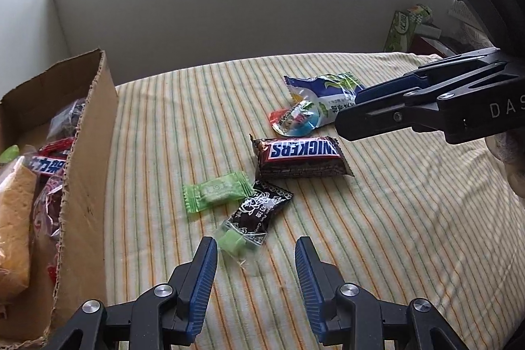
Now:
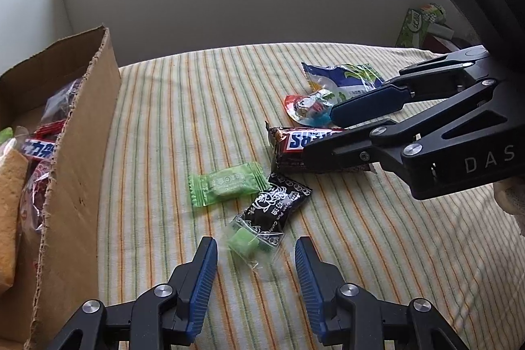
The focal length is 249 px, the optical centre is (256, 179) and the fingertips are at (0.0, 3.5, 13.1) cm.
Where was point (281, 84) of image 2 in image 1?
[266, 97]
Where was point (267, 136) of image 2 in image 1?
[252, 147]
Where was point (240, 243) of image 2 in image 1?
[228, 243]
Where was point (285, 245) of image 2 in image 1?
[268, 244]
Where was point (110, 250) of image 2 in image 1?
[115, 253]
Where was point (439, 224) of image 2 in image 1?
[417, 220]
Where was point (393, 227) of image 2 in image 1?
[370, 225]
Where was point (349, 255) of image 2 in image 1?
[328, 251]
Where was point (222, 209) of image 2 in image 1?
[213, 214]
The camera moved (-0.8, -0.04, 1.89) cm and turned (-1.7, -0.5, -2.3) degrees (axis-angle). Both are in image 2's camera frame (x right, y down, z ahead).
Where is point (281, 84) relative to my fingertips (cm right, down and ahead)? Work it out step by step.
Same point in image 1: (266, 97)
Lens distortion: small
Without the rotation = (266, 97) rotated by (1.7, 0.5, 2.3) degrees = (272, 89)
Shift in x = 272 − 281 = -9 px, too small to triangulate
Estimated depth ≈ 21.8 cm
Right of the camera ≈ 2.3 cm
Down from the camera ≈ -8.8 cm
Offset = (right, down, depth) − fingertips = (2.3, -8.8, 21.8) − (0.0, 3.5, 13.1) = (2.3, -12.3, 8.7) cm
Between the fingers? no
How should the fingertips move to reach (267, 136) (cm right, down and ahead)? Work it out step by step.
Same point in image 1: (252, 147)
Lens distortion: small
Without the rotation = (252, 147) rotated by (1.7, 0.5, 2.3) degrees = (256, 139)
Shift in x = 256 − 267 = -11 px
Pixels from centre = 256 − 256 = 0 px
Depth = (focal length × move right − pixels from centre × move ahead) ÷ shift = (249 × (-0.8) − 0 × 1.89) ÷ (-11) = (-199.2 − 0) ÷ (-11) = -199.2 ÷ (-11) = 18.1 cm
Right of the camera = (x − centre x) × depth ÷ focal length = (267 − 256) × 18.1 ÷ 249 = 0.8 cm
Down from the camera = (y − centre y) × depth ÷ focal length = (136 − 179) × 18.1 ÷ 249 = -3.1 cm
Offset = (right, down, depth) − fingertips = (0.8, -3.1, 18.1) − (0.0, 3.5, 13.1) = (0.8, -6.6, 5.0) cm
Between the fingers? no
